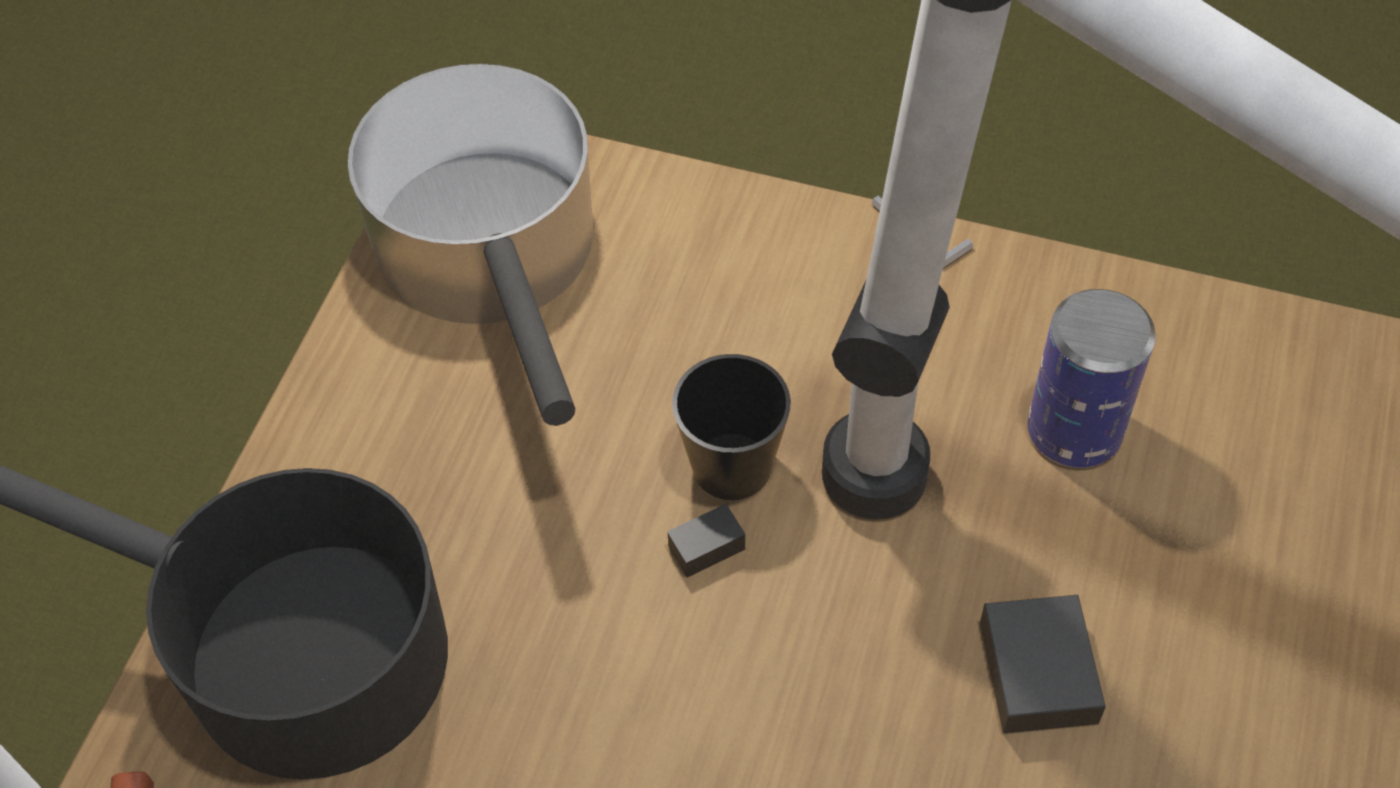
**How far back is the spot at pixel 1203,120 relative to the box near 1041,664, as seen by the camera?**
113.4 cm

**Estimate the distance that separates the spot at pixel 1128,363 and the box near 1041,664.**
19.6 cm

**depth of the pot near 283,613**
115.5 cm

**What's the camera's distance to the can near 1090,377?**
112.0 cm

**i need the depth for the cup near 731,419**
121.6 cm

**Where along the depth axis is the spot at pixel 527,93, counting from the camera?**
131.3 cm

